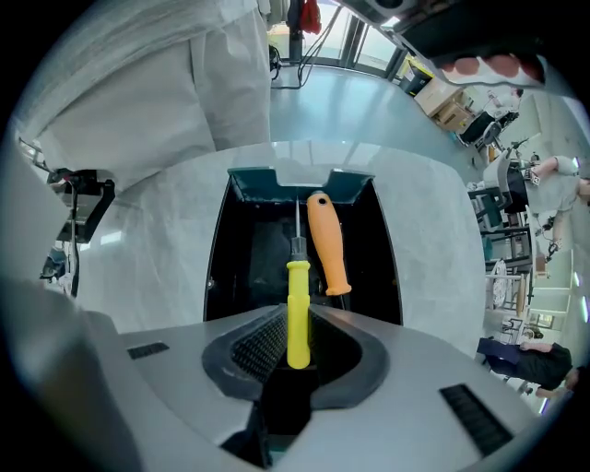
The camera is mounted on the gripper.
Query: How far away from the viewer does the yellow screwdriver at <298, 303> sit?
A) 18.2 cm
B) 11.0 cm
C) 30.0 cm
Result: B
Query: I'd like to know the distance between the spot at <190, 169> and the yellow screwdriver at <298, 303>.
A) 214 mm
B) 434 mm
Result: A
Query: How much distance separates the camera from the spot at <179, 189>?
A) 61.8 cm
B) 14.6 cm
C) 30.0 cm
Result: B
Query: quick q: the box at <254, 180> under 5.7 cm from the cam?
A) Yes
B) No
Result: B
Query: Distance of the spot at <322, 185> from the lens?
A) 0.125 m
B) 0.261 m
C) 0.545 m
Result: A
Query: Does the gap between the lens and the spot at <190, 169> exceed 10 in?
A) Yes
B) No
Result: B
